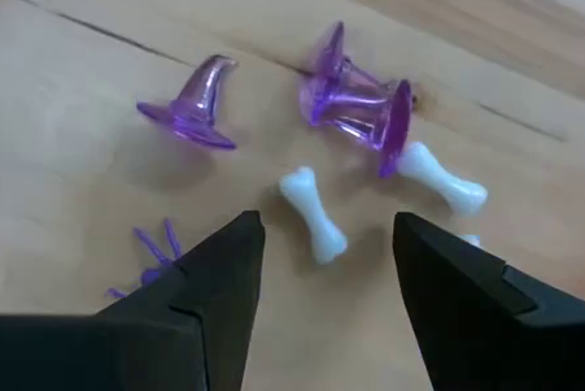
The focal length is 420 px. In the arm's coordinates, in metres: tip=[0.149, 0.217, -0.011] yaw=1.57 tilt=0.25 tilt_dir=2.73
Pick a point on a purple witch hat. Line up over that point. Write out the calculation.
Purple witch hat: pixel (346, 100)
Going straight down, the gripper lands at: (334, 233)
Gap right in the image ≈ 0.002 m
Gap up in the image ≈ 0.034 m
Image right, in the arm's axes = (cos(yaw), sin(yaw)) = (cos(1.57), sin(1.57)) = (0.001, 1.000)
Image up, in the arm's axes = (-sin(yaw), cos(yaw)) = (-1.000, 0.001)
Move = gap right × image right + gap up × image up = 0.002 × (0.001, 1.000) + 0.034 × (-1.000, 0.001) = (-0.034, 0.002) m
New position = tip + move = (0.149, 0.217) + (-0.034, 0.002) = (0.115, 0.219) m
Distance to move = √((-0.034)² + 0.002²) = 0.034 m
Already lined up (within 0.02 m)? 0.034 ≥ 0.02, so no
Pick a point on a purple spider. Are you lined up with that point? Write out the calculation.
Purple spider: pixel (144, 239)
Going straight down, the gripper lands at: (334, 233)
Gap right in the image ≈ -0.048 m
Gap up in the image ≈ 0.000 m
Image right, in the arm's axes = (cos(yaw), sin(yaw)) = (cos(1.57), sin(1.57)) = (0.001, 1.000)
Image up, in the arm's axes = (-sin(yaw), cos(yaw)) = (-1.000, 0.001)
Move = gap right × image right + gap up × image up = -0.048 × (0.001, 1.000) + 0.000 × (-1.000, 0.001) = (0.000, -0.048) m
New position = tip + move = (0.149, 0.217) + (0.000, -0.048) = (0.149, 0.169) m
Distance to move = √(0.000² + (-0.048)²) = 0.048 m
Lined up (within 0.02 m)? 0.048 ≥ 0.02, so no
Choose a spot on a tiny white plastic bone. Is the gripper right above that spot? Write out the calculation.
Tiny white plastic bone: pixel (297, 183)
Going straight down, the gripper lands at: (334, 233)
Gap right in the image ≈ -0.010 m
Gap up in the image ≈ 0.013 m
Image right, in the arm's axes = (cos(yaw), sin(yaw)) = (cos(1.57), sin(1.57)) = (0.001, 1.000)
Image up, in the arm's axes = (-sin(yaw), cos(yaw)) = (-1.000, 0.001)
Move = gap right × image right + gap up × image up = -0.010 × (0.001, 1.000) + 0.013 × (-1.000, 0.001) = (-0.013, -0.010) m
New position = tip + move = (0.149, 0.217) + (-0.013, -0.010) = (0.136, 0.207) m
Distance to move = √((-0.013)² + (-0.010)²) = 0.016 m
Lined up (within 0.02 m)? 0.016 < 0.02, so yes
